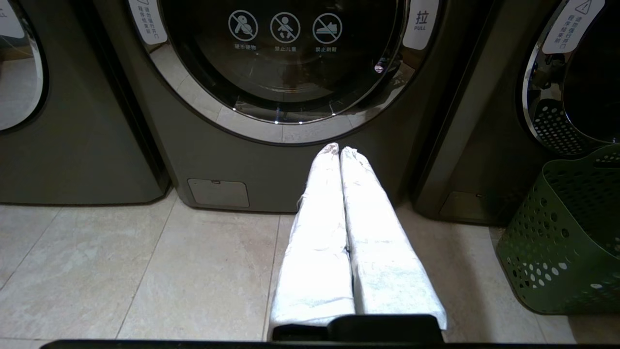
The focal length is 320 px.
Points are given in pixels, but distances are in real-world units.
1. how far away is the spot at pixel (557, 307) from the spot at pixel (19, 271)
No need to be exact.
52 in
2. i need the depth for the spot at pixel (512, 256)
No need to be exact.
31 in
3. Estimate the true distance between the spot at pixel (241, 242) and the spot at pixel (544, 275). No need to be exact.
29 in
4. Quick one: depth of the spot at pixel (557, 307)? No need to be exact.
28 in
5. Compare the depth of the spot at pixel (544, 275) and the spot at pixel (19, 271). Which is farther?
the spot at pixel (19, 271)
